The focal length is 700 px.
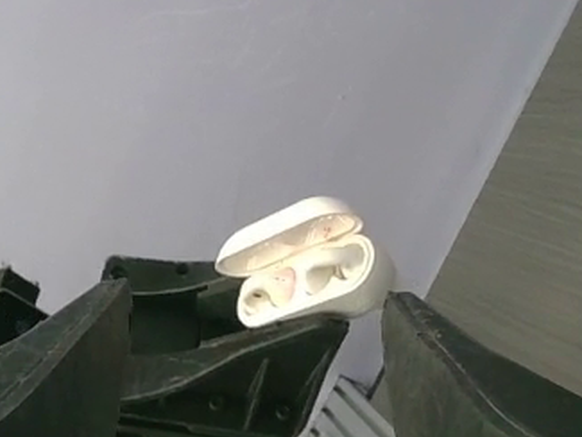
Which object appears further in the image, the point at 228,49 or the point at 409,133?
the point at 409,133

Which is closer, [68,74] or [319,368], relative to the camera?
[319,368]

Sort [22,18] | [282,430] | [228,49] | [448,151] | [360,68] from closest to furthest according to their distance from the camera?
1. [282,430]
2. [22,18]
3. [228,49]
4. [360,68]
5. [448,151]

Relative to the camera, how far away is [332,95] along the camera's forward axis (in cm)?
78.6

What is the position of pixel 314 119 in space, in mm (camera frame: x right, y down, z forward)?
(25, -110, 784)

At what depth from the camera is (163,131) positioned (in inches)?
28.89

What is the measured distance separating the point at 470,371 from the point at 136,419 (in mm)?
235

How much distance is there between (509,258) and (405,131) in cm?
20.8

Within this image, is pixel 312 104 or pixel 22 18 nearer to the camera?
pixel 22 18

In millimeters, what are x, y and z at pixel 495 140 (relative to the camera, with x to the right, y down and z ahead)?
(247, -94, 859)

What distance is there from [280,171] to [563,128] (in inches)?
11.64

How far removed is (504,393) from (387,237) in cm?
75.5

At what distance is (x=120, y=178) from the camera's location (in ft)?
2.392

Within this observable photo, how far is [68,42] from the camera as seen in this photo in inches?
27.04

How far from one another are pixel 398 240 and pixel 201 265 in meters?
0.560

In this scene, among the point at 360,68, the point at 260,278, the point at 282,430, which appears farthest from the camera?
the point at 360,68

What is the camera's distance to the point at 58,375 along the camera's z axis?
3.82 inches

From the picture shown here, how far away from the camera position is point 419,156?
83.5 centimetres

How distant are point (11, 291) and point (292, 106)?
50.0 cm

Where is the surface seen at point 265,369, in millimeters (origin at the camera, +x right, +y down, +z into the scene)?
(-10, 61, 280)

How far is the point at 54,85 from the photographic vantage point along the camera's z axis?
69.1cm

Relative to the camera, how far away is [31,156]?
69.6 centimetres

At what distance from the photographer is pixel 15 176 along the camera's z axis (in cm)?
69.5
